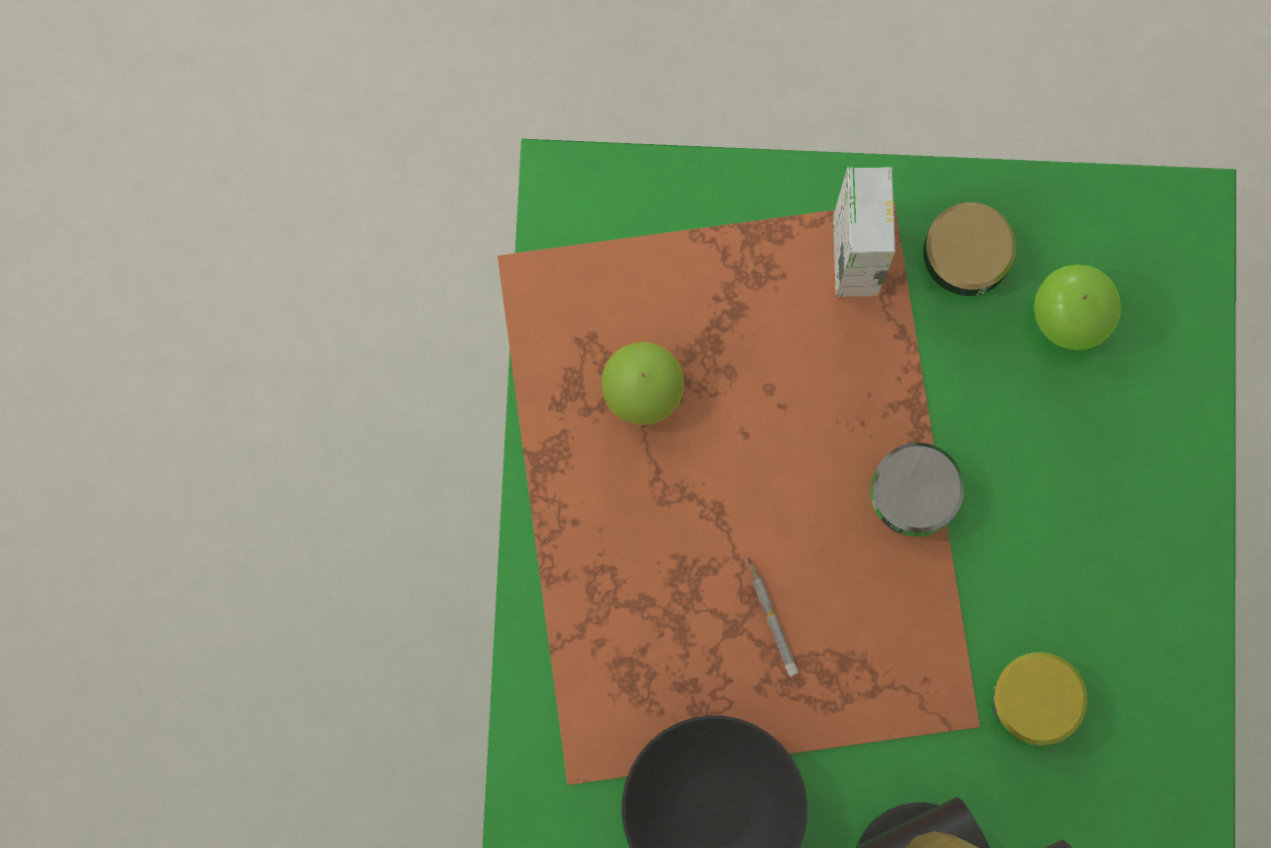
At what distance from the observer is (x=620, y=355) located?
7.666ft

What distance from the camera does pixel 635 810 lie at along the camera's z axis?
2.294m

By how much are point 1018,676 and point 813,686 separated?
188mm

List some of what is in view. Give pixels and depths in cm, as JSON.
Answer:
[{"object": "can", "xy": [969, 248], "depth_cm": 238.2}]

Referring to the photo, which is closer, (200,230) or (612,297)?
(612,297)

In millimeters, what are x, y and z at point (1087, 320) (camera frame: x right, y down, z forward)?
(419, -96, 2334)

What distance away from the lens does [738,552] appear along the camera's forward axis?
2.363 meters

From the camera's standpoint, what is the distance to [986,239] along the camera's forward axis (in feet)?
7.820

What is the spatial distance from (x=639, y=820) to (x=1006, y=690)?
35.6 cm

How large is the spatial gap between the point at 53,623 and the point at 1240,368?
153.3cm

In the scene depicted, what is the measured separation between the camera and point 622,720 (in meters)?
2.335

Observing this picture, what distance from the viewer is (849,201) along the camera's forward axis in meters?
2.247

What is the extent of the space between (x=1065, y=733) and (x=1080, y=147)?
116.7cm

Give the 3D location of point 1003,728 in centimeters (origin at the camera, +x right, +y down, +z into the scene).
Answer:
(33.8, 28.0, 231.7)

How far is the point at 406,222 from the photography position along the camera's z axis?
3241 millimetres

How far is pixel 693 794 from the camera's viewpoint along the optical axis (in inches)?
91.30

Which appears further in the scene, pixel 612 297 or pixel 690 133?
pixel 690 133
